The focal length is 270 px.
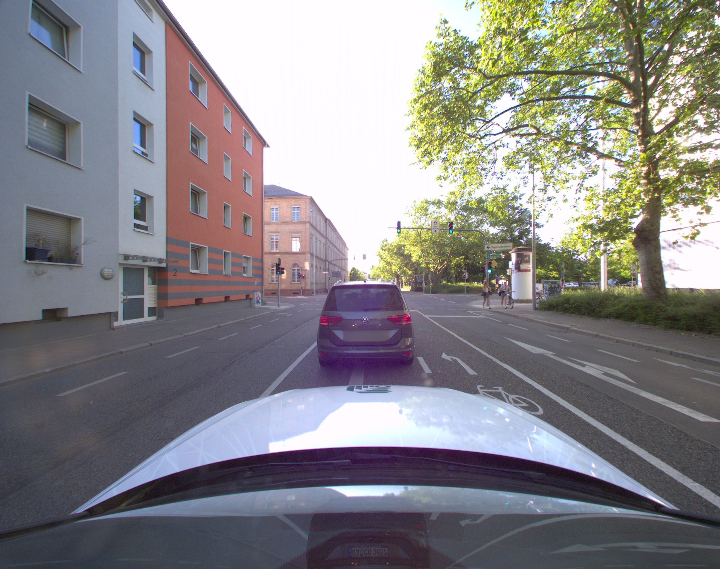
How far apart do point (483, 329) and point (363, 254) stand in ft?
106

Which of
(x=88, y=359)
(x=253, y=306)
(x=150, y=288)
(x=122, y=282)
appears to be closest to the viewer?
(x=88, y=359)

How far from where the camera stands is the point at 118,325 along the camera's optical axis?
9.32m

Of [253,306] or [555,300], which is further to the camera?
[253,306]

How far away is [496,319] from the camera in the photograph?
12195 mm

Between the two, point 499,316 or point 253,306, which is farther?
point 253,306

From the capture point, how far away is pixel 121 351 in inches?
256

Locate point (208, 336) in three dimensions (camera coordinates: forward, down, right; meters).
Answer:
(8.64, 1.70, -5.01)

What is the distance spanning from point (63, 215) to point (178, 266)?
4.43m

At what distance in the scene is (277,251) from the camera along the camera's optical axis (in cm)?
3766

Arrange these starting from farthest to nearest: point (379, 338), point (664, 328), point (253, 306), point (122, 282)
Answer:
point (253, 306) > point (122, 282) > point (664, 328) > point (379, 338)

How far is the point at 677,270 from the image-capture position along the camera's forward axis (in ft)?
63.9

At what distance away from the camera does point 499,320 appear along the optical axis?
39.1 feet

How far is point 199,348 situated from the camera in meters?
6.77

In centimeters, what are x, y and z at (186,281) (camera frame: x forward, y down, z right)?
(1206, -9, -799)

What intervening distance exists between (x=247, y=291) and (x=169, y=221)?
7339 mm

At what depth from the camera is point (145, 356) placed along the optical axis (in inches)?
242

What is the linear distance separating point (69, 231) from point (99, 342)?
132 inches

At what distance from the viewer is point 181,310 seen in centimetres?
1199

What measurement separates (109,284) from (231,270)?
24.4 feet

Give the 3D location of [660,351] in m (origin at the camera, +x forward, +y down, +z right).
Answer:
(6.44, 1.63, 7.06)

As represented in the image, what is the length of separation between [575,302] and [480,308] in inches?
238
